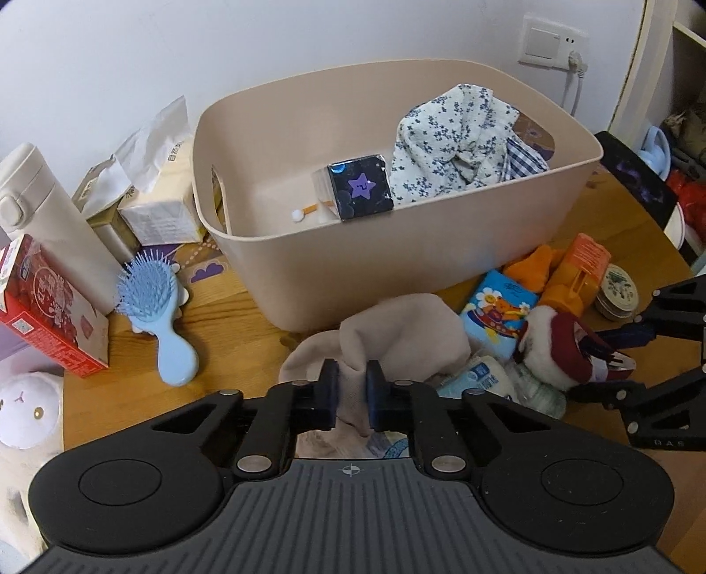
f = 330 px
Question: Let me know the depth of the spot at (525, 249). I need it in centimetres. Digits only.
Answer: 24.6

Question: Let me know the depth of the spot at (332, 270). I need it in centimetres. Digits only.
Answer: 17.2

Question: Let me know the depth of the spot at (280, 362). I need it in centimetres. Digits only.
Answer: 23.4

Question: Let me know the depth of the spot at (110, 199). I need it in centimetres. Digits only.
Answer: 24.6

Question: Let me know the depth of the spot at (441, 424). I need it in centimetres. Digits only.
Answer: 7.5

